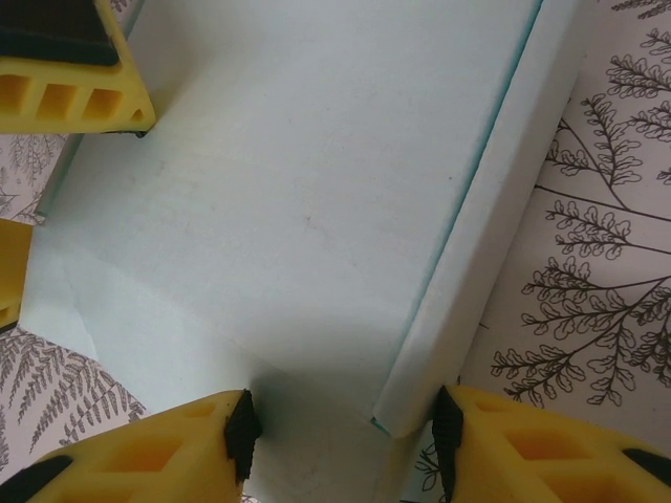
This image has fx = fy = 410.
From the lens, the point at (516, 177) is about eighty-four millimetres away.
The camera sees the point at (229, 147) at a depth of one hundred eight millimetres.
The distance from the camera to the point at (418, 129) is eighty-five millimetres.
